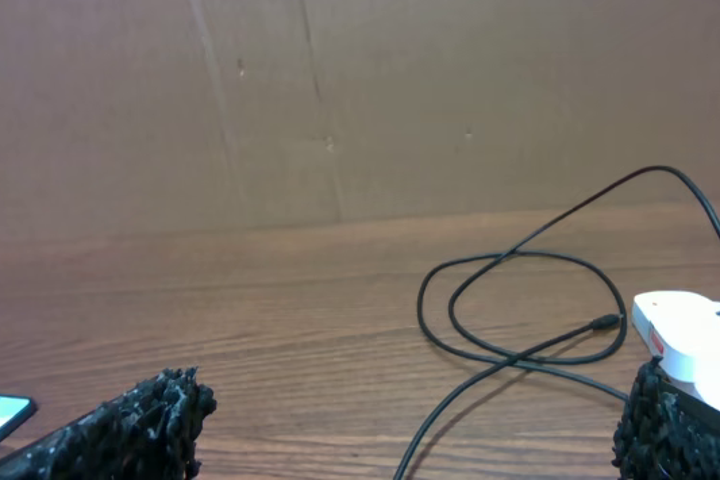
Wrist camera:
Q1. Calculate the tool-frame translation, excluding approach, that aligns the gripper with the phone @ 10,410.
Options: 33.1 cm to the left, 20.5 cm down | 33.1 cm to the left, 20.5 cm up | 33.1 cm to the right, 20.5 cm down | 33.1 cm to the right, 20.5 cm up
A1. 33.1 cm to the left, 20.5 cm down

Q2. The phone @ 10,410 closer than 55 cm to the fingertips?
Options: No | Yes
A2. Yes

